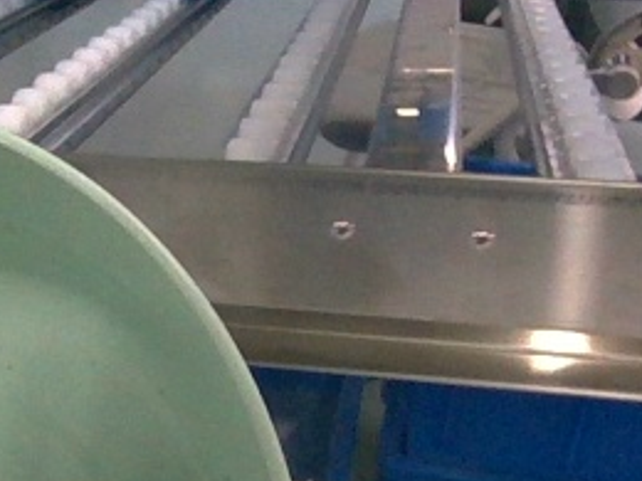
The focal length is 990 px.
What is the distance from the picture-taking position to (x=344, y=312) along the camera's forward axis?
0.447 metres

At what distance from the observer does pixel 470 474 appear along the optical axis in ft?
2.759

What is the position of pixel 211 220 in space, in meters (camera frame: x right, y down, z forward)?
(-0.048, -0.009, 0.434)

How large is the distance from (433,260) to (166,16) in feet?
1.666

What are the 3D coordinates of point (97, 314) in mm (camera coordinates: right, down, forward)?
(-30, 10, 131)

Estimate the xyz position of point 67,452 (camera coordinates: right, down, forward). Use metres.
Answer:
(-0.036, 0.030, 0.137)

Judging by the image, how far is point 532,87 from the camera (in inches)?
26.40

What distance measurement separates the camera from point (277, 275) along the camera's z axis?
0.443m

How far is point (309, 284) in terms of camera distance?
443mm

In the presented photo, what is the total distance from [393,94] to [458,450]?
397 millimetres

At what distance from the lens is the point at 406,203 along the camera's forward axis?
16.53 inches

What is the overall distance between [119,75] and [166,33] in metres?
0.126

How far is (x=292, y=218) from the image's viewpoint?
16.92 inches

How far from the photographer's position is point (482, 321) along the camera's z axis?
0.441 meters

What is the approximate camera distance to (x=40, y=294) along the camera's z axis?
0.436ft
